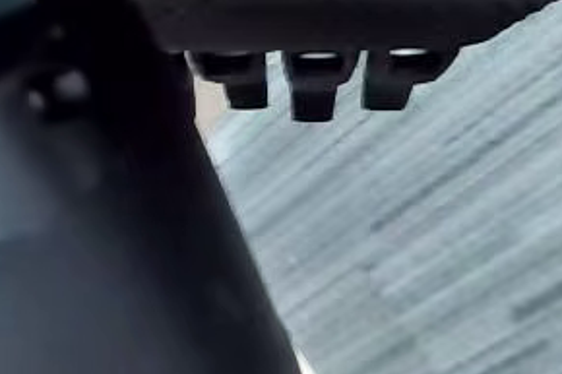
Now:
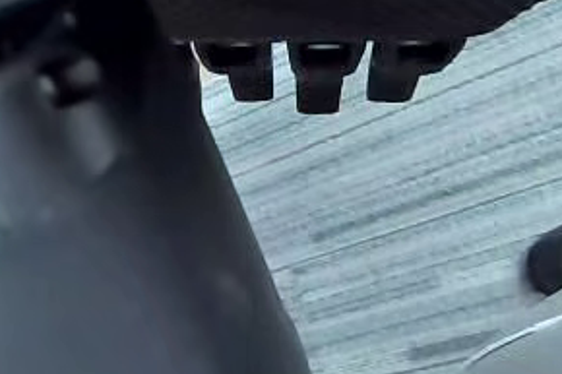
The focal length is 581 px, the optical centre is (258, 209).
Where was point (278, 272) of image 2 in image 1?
[349, 274]
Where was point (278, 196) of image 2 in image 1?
[321, 200]
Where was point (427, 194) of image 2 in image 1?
[476, 151]
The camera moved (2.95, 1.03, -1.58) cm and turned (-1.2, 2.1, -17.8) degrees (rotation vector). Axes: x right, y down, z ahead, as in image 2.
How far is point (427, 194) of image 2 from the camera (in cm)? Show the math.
Match in image 1: (476, 151)
Lens distortion: small
With the camera's turn undone = (476, 151) rotated by (1.2, -2.1, 17.8) degrees = (462, 205)
Parallax in x = 462 - 427 = 35 px
Pixels from centre = 462 - 258 = 204 px
Depth = (focal length × move right - pixels from centre × move ahead) / parallax = (581 × 2.95 - 204 × (-1.58)) / 35 = (1713.95 - (-322.32)) / 35 = 2036.27 / 35 = 58.2 cm
